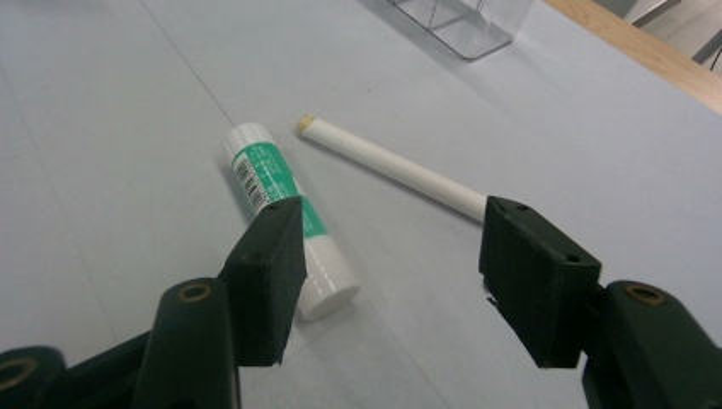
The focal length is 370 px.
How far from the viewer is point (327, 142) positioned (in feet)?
0.666

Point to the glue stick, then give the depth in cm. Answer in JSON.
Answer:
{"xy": [264, 169], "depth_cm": 16.7}

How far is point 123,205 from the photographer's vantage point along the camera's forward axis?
177 mm

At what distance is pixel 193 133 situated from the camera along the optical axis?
20.5 centimetres

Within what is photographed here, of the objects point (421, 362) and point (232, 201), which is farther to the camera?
point (232, 201)

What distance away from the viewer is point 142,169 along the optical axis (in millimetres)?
189

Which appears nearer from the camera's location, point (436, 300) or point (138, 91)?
point (436, 300)

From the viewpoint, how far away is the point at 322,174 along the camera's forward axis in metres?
0.200

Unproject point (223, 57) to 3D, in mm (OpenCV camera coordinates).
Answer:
(-89, -96, 242)

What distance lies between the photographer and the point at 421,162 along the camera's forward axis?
21.3 centimetres

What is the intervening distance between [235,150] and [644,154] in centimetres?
25.2

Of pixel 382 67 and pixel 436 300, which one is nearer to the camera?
pixel 436 300

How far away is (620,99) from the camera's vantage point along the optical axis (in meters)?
0.267

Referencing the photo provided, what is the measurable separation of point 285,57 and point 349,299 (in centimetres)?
17.3

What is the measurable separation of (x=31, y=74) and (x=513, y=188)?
0.286 m

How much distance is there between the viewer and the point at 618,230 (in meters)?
0.204

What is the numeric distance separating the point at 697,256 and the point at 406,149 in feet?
0.555

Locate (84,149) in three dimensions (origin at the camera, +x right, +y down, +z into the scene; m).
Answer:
(-0.144, -0.028, 0.191)
